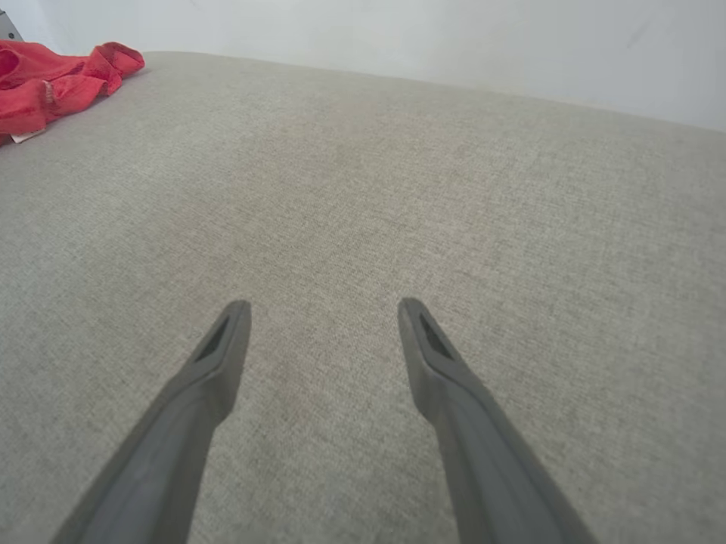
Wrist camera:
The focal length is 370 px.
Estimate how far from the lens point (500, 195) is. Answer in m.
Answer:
Approx. 0.180 m.
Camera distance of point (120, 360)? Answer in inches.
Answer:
Approx. 5.3 in.
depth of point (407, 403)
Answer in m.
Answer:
Approx. 0.116 m.
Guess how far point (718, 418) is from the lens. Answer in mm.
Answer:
Approx. 106 mm.
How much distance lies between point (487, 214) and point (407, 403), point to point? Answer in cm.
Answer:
Approx. 9.6 cm.
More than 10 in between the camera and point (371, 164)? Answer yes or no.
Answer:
No.
